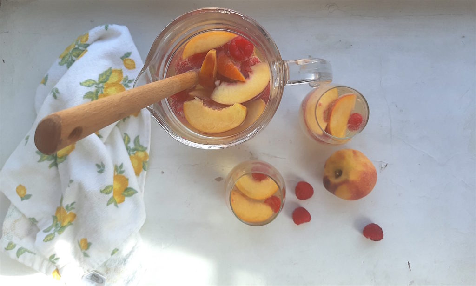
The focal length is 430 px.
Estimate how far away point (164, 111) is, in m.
0.470
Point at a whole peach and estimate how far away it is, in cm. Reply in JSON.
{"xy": [349, 175], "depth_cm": 55.0}
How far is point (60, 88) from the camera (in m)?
0.551
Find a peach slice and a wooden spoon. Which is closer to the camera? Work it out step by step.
Peach slice: pixel (213, 116), depth ≈ 45.1 cm
Wooden spoon: pixel (104, 111), depth ≈ 32.7 cm
Compare the depths: 32.7 < 45.1
Closer to the camera: wooden spoon
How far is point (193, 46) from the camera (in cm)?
47.0
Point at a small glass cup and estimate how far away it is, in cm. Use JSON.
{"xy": [333, 114], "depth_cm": 54.6}
